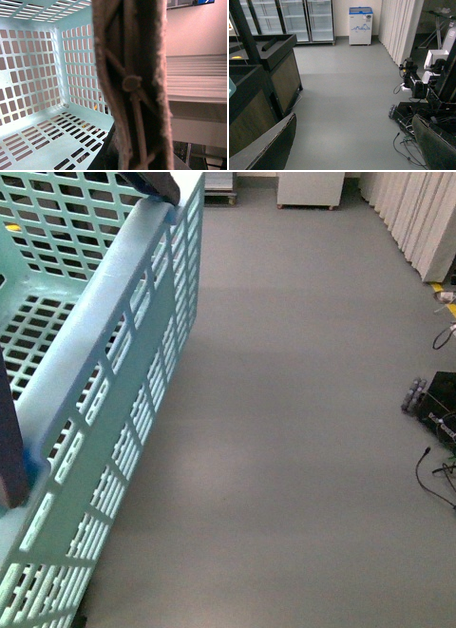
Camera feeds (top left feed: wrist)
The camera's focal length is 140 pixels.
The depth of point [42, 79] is 0.313 m.
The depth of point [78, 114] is 0.324 m.
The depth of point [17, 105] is 0.281 m.
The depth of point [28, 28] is 0.284 m.
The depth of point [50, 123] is 0.299 m.
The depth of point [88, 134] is 0.285 m.
